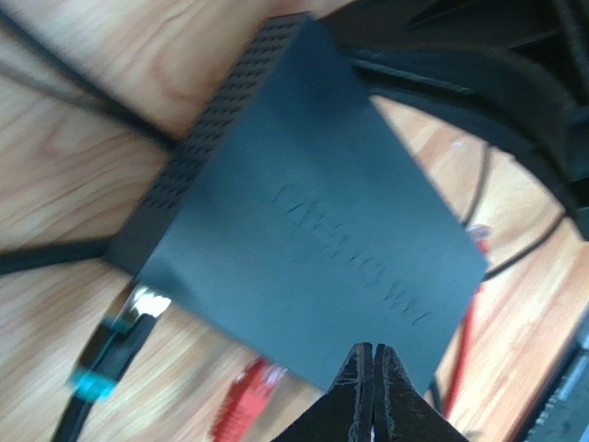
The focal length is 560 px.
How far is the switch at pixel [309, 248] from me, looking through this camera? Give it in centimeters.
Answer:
Its depth is about 19.7 cm.
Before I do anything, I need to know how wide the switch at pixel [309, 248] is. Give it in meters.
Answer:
0.097 m, roughly.
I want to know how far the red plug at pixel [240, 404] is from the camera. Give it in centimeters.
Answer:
About 20.0 cm.
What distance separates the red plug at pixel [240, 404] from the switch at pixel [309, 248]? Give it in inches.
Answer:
approx 2.4 in
